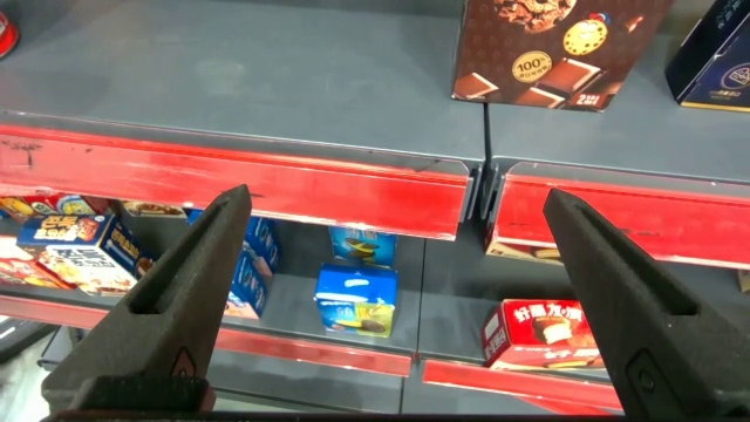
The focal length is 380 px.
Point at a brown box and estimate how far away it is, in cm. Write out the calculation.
Position in the image: (551, 47)
Endpoints: (456, 55), (641, 55)
Span in pixels = 641 - 456 = 185 px
Actual span ~ 9.3 cm
Depth = focal length * actual span / span in pixels = 380 * 9.3 / 185 = 19.1 cm
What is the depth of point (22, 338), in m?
0.960
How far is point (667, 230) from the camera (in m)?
0.207
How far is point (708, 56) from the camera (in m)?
0.206
